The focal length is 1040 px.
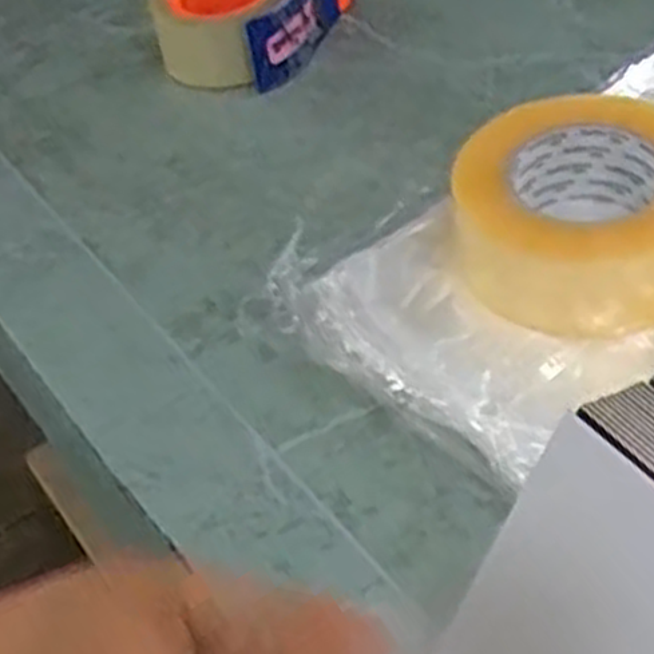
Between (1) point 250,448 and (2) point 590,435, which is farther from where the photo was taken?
(1) point 250,448

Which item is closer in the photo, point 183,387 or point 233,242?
point 183,387

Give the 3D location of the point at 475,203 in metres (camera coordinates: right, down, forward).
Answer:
(0.075, -0.062, 0.521)

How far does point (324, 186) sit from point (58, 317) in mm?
171

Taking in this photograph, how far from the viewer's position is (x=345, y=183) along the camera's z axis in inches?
24.52

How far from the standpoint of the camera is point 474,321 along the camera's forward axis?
20.02 inches

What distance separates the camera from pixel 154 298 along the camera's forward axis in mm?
593

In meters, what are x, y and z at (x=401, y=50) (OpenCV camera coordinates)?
(0.054, -0.200, 0.738)

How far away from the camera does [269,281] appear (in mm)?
552

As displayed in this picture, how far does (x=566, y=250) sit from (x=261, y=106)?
1.005 ft

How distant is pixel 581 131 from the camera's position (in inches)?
21.06

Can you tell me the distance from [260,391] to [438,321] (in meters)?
0.098

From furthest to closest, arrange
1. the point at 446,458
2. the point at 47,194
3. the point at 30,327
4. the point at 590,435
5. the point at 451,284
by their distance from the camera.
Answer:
the point at 47,194
the point at 30,327
the point at 451,284
the point at 446,458
the point at 590,435

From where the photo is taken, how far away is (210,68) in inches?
28.64

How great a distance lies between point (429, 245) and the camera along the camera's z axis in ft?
1.768

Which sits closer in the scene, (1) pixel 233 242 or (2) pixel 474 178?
(2) pixel 474 178

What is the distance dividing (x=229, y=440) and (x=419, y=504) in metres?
0.100

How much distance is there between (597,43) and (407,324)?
34.5 centimetres

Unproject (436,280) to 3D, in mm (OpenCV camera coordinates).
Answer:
(56, -24, 528)

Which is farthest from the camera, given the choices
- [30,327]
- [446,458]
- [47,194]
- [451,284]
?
[47,194]

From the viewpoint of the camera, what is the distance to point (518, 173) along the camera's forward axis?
1.755 ft

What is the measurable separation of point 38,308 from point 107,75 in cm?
24.5

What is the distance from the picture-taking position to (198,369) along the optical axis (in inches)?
21.53
